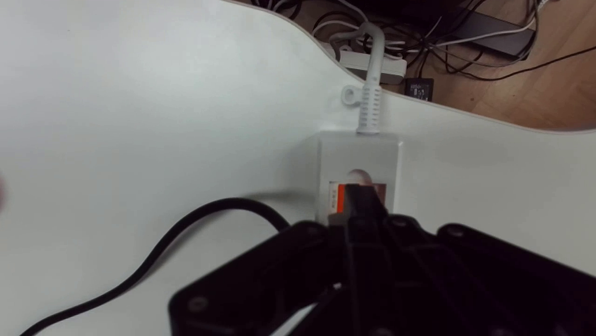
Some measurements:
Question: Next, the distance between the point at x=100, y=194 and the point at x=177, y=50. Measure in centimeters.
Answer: 12.6

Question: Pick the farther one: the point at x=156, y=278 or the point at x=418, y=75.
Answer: point at x=418, y=75

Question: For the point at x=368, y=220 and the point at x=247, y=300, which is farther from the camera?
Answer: point at x=368, y=220

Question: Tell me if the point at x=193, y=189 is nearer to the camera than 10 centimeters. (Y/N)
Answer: N

